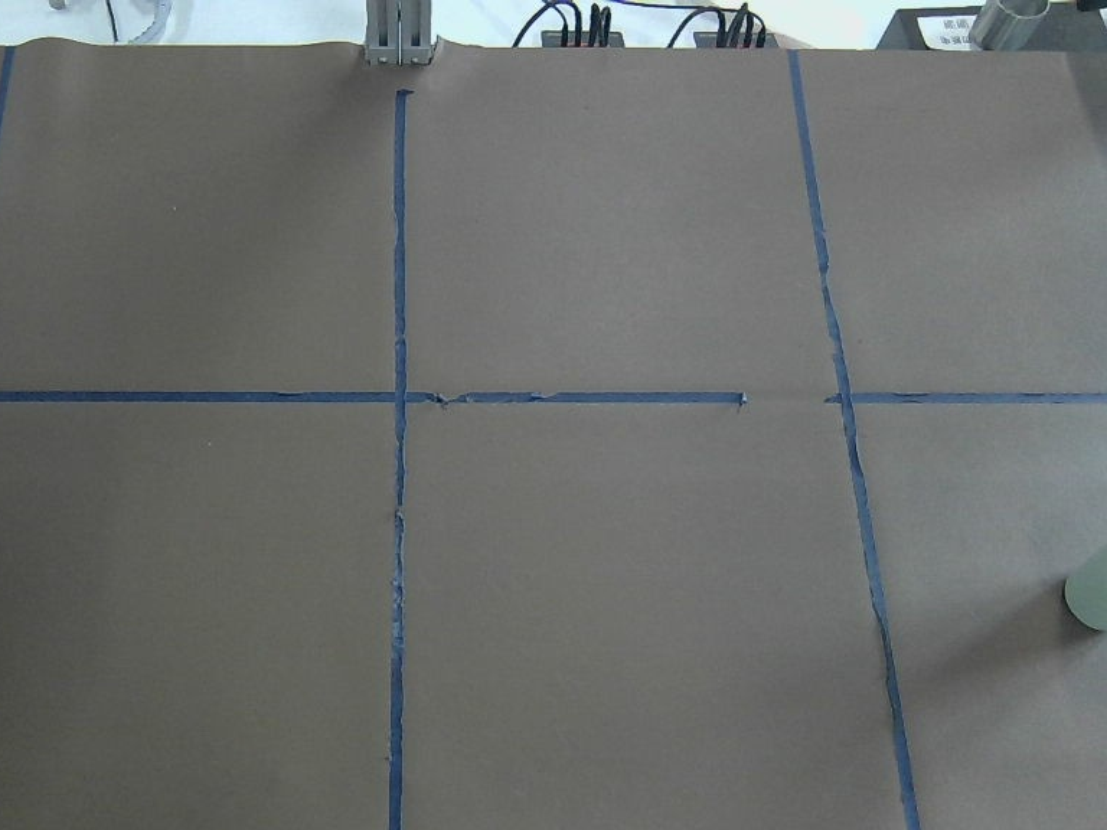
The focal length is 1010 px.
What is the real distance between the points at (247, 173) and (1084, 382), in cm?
80.0
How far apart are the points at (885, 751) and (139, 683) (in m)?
0.59
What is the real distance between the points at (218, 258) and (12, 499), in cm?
29.0
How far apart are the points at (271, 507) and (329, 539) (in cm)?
5.7
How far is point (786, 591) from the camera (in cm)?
83.6
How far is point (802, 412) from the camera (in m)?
0.90
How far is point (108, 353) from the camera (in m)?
0.91
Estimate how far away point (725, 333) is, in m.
0.92
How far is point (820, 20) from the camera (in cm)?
117.0
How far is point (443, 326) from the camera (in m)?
0.93
